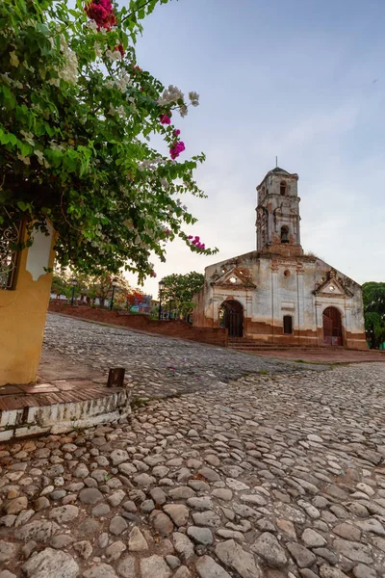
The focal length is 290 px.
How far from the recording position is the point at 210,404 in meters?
4.10

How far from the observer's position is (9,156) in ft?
6.92

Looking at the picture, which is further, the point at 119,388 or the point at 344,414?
the point at 344,414

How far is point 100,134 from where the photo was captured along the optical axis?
226cm

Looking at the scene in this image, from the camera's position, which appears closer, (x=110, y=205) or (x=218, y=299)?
(x=110, y=205)

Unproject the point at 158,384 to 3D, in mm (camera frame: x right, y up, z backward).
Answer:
(-580, -1626, -4840)

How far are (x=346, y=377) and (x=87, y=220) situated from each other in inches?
321

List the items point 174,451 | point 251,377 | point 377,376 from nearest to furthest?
point 174,451, point 251,377, point 377,376

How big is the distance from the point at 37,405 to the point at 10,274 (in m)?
1.55

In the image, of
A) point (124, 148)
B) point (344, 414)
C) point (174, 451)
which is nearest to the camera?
point (124, 148)

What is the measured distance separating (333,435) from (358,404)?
6.53 feet

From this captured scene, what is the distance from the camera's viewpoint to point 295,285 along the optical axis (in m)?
22.8

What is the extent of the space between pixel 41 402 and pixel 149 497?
4.65ft

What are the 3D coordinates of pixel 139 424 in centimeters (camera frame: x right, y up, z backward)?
(-58, -146, -307)

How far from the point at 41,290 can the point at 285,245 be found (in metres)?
22.6

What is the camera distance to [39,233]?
343 cm

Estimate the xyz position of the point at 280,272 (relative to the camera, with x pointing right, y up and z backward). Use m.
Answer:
(7.03, 1.35, -22.77)

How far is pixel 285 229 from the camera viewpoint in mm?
24500

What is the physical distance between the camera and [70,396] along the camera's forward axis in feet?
9.66

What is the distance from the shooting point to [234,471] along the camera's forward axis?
225 centimetres

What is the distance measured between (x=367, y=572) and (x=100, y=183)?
3.15 m

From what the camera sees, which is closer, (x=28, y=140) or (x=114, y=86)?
(x=28, y=140)

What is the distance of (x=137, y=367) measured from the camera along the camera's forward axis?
19.7ft
